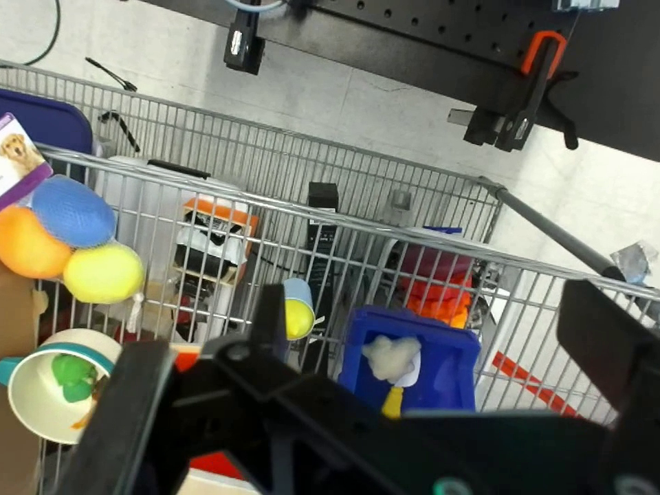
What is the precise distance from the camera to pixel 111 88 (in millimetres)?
1045

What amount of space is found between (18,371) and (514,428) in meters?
0.61

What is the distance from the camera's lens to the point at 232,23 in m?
0.44

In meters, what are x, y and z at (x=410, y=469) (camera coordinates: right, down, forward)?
(0.011, 0.032, 0.072)

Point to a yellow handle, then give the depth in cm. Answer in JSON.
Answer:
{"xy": [394, 401], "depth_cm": 61.9}

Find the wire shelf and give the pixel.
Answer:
(258, 201)

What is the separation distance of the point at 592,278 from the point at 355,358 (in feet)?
1.06

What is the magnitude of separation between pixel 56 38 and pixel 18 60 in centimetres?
10.4

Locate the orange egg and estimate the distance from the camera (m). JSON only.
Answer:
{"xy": [28, 244], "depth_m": 0.511}

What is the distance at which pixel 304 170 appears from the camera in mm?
1241

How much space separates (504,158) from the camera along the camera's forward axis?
4.195 feet

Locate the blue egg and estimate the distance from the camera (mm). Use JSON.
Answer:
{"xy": [73, 210], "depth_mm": 501}

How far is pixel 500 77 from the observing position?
49.6cm

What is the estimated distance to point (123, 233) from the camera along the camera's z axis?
1.01m

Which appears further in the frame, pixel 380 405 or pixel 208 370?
pixel 380 405

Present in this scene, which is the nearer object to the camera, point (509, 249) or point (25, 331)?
point (25, 331)

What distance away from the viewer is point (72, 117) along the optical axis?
0.90m

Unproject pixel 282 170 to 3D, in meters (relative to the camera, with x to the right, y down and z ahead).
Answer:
(-0.116, -0.189, 1.242)

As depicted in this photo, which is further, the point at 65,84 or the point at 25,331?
the point at 65,84

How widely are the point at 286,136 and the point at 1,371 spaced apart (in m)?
0.81

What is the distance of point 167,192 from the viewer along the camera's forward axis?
38.44 inches
